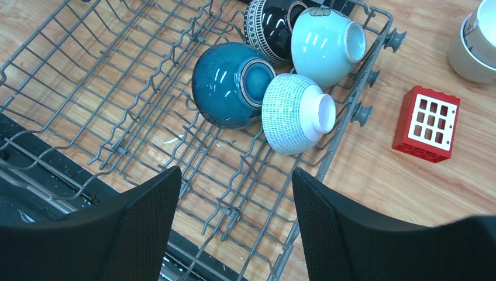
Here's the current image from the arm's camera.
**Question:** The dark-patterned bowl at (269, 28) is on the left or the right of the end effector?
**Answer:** right

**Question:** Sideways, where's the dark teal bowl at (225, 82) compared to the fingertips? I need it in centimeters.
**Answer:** left 1.9

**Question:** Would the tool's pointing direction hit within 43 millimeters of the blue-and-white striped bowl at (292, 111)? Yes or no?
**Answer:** No.

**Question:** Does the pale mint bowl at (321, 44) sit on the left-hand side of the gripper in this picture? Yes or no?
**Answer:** No.

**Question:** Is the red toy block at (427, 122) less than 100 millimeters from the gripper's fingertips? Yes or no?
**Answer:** No.

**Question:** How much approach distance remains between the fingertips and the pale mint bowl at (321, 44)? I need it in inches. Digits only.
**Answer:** 8.9

